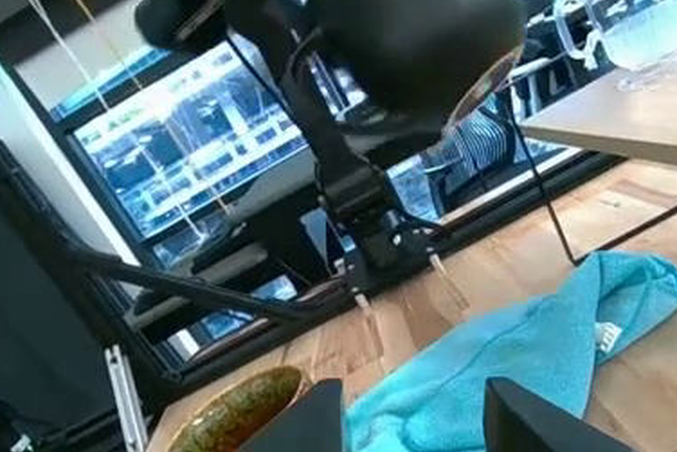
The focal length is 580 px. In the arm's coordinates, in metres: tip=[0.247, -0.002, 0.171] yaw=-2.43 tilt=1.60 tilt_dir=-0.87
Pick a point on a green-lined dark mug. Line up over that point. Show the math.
Green-lined dark mug: at (243, 407)
Spot straight below the gripper: below the image
Error right in the image: about -0.147 m
Error up in the image: about 0.249 m
Image right, in the arm's axes = (cos(yaw), sin(yaw)) = (cos(-2.43), sin(-2.43)) = (-0.757, -0.653)
Image up, in the arm's axes = (-sin(yaw), cos(yaw)) = (0.653, -0.757)
Move = error right * image right + error up * image up = -0.147 * (-0.757, -0.653) + 0.249 * (0.653, -0.757) = (0.274, -0.093) m
Target = tip + move = (0.247, -0.002) + (0.274, -0.093) = (0.521, -0.095) m
Distance to move = sqrt(0.274^2 + (-0.093)^2) = 0.289 m
Lined up to begin with (within 0.02 m)? 0.289 >= 0.02, so no
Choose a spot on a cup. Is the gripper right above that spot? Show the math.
Cup: at (656, 18)
Spot straight below the gripper: below the image
Error right in the image: about 0.232 m
Error up in the image: about 0.373 m
Image right, in the arm's axes = (cos(yaw), sin(yaw)) = (cos(-2.43), sin(-2.43)) = (-0.757, -0.653)
Image up, in the arm's axes = (-sin(yaw), cos(yaw)) = (0.653, -0.757)
Move = error right * image right + error up * image up = 0.232 * (-0.757, -0.653) + 0.373 * (0.653, -0.757) = (0.068, -0.434) m
Target = tip + move = (0.247, -0.002) + (0.068, -0.434) = (0.315, -0.436) m
Distance to move = sqrt(0.068^2 + (-0.434)^2) = 0.439 m
Lined up (within 0.02 m)? 0.439 >= 0.02, so no
